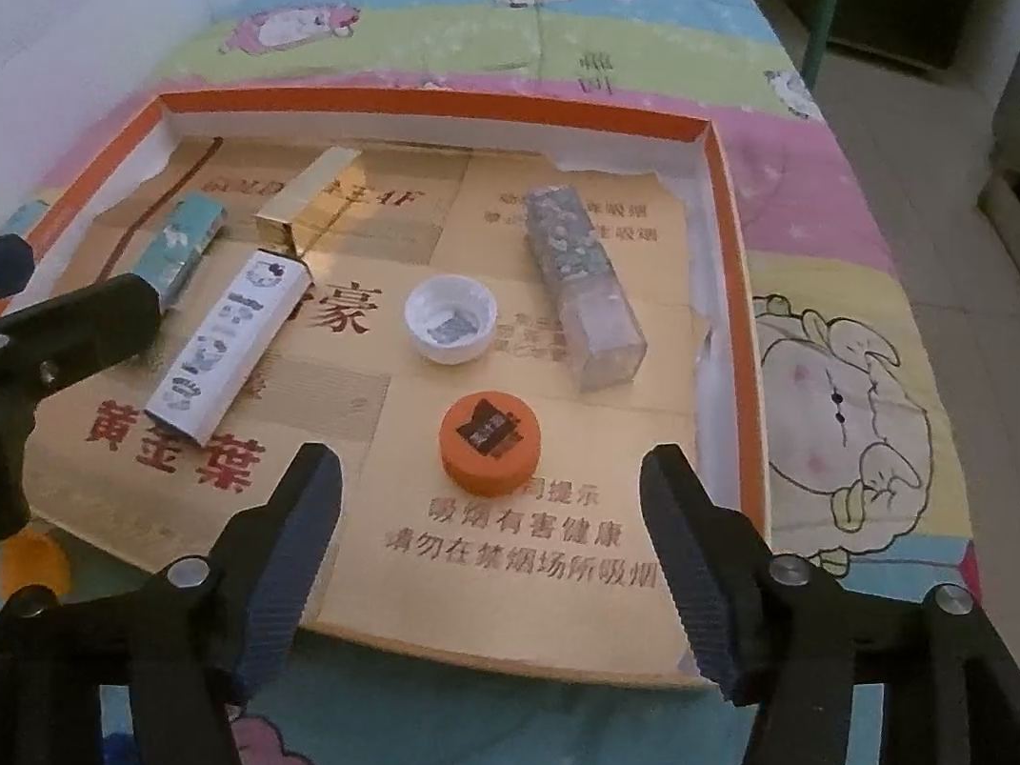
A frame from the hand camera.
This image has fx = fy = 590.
1. If you pan a magnifier upward starting at the photo's bottom edge, which of the orange cap at <490, 431> or the teal lighter at <185, 240> does it pass over first?
the orange cap
2. Would turning the camera to the left make the orange lid drift toward the edge of the frame?
no
3. Which side of the image is free of the white Hello Kitty lighter at <230, 345>, left or right?
right
4. When rendering a z-buffer whose values increase with distance from the camera, which has the larger value, the teal lighter at <185, 240> or the orange lid?
the teal lighter
